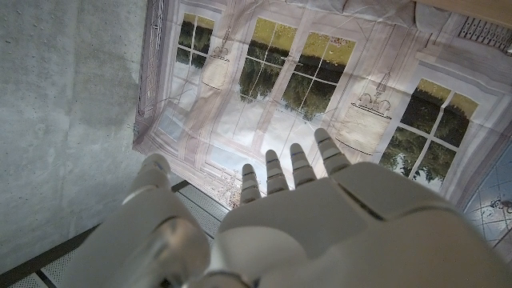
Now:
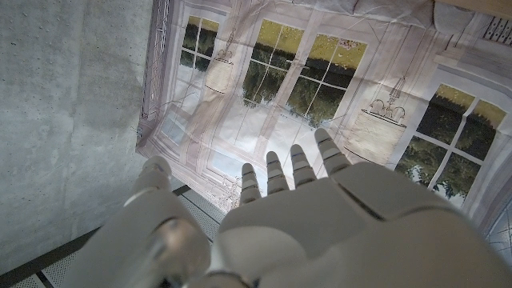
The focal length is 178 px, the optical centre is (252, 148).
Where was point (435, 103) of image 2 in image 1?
[416, 96]
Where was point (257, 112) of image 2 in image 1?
[253, 107]
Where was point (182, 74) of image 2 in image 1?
[178, 71]
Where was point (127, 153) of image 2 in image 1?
[123, 150]
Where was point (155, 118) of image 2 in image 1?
[152, 114]
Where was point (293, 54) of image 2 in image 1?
[287, 51]
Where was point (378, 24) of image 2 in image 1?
[365, 23]
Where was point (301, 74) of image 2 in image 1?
[294, 70]
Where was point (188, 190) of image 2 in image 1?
[187, 184]
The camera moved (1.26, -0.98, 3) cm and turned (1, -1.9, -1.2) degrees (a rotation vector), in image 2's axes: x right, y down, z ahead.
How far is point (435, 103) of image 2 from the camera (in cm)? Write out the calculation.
In image 1: (416, 96)
Lens distortion: small
Without the rotation = (416, 96) rotated by (-1, 1.9, 1.2) degrees = (427, 101)
Disparity in x = 427 - 435 = -8 px, too small to triangulate
Depth ~ 44.7 cm
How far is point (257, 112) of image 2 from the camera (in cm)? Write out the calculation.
In image 1: (253, 107)
Lens distortion: small
Without the rotation = (253, 107) rotated by (-1, 1.9, 1.2) degrees = (260, 110)
Disparity in x = 260 - 257 = 3 px, too small to triangulate
Depth ~ 61.4 cm
